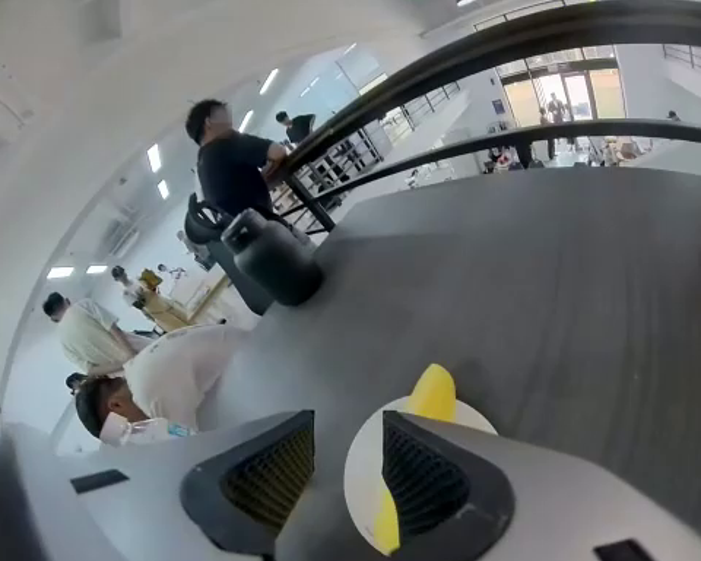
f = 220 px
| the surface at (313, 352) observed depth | 34 centimetres |
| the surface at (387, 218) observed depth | 49 centimetres |
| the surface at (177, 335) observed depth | 63 centimetres |
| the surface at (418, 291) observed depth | 30 centimetres |
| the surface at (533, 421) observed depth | 13 centimetres |
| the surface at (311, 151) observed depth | 69 centimetres |
